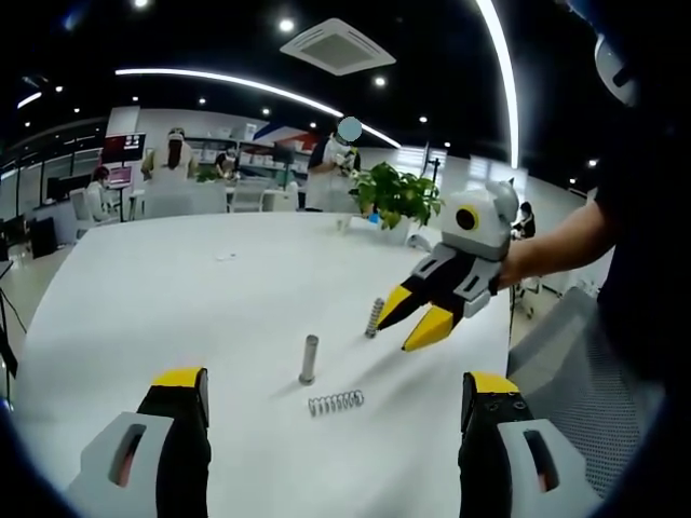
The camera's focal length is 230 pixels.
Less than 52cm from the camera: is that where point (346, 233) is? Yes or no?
no
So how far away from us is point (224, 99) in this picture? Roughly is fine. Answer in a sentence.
Looking through the camera, point (224, 99) is about 343cm away.
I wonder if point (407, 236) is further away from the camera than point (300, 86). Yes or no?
no
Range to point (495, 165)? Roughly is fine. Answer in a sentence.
Looking through the camera, point (495, 165) is about 376cm away.
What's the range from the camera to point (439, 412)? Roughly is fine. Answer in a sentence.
Along the camera's viewing axis, point (439, 412) is 19cm out.
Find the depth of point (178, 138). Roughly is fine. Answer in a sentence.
The depth of point (178, 138) is 151cm.
